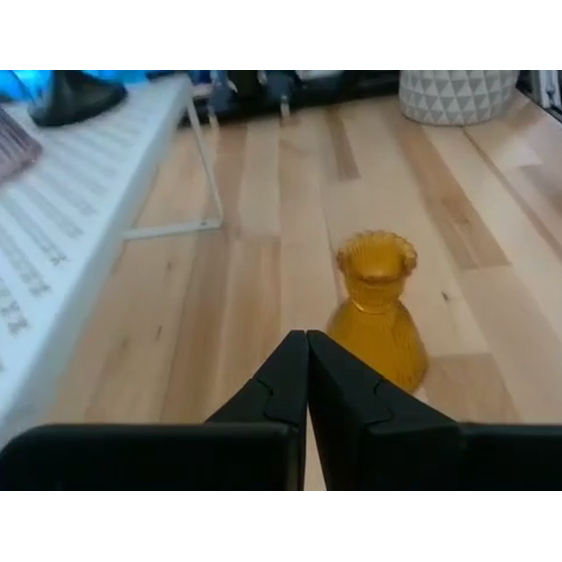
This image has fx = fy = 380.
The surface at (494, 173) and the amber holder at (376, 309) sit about 11.4 inches from each other.
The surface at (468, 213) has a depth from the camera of 14.2 inches.
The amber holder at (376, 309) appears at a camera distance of 8.2 inches.
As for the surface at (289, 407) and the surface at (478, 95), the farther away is the surface at (478, 95).
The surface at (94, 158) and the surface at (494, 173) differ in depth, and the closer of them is the surface at (94, 158).
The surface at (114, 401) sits 10.5 inches from the camera.
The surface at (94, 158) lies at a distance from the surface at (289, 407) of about 9.1 inches.
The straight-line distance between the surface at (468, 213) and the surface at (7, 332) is 14.4 inches.
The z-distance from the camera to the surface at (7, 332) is 5.2 inches.
